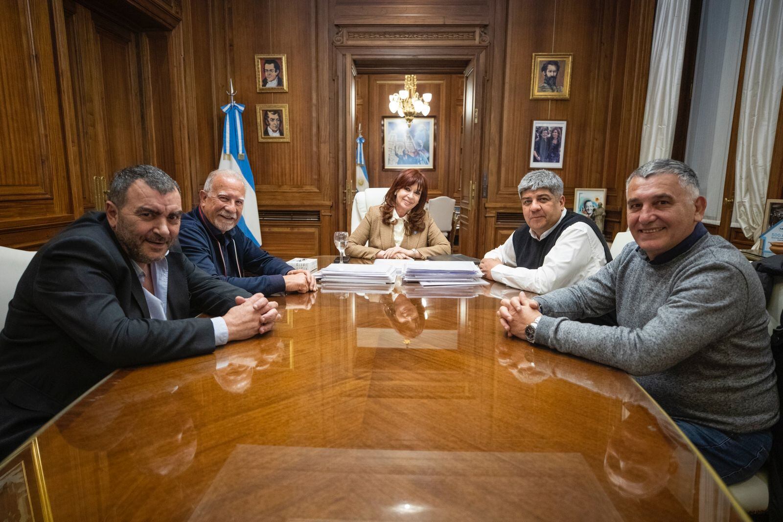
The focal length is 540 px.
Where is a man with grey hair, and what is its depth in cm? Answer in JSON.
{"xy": [233, 243], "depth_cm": 307.9}
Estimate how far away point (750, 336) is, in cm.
199.2
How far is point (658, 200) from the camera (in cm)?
207.0
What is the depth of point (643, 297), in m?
2.144
